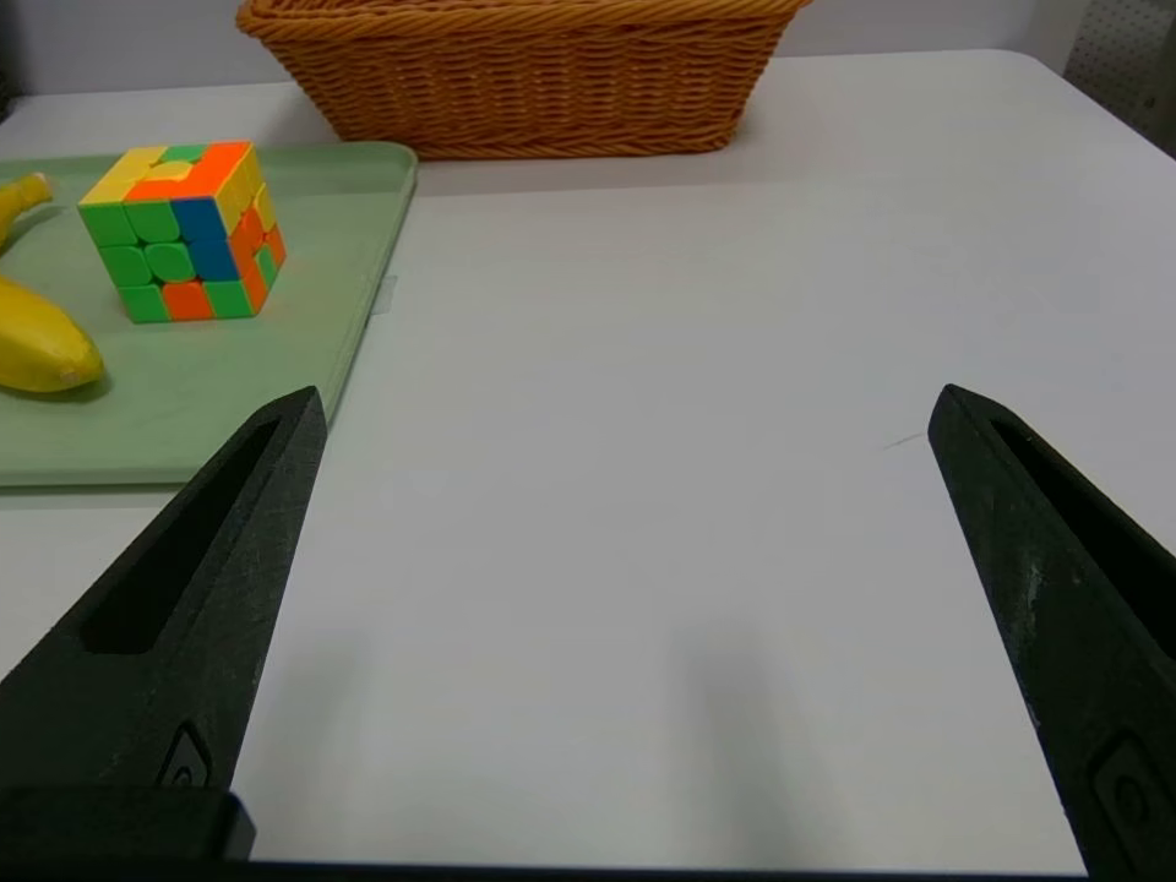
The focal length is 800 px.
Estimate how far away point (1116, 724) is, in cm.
7.4
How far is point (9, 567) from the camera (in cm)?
24.2
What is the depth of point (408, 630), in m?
0.219
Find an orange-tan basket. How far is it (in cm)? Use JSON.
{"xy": [459, 77], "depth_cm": 41.2}
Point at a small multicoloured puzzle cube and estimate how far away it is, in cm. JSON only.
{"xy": [177, 210], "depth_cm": 30.3}
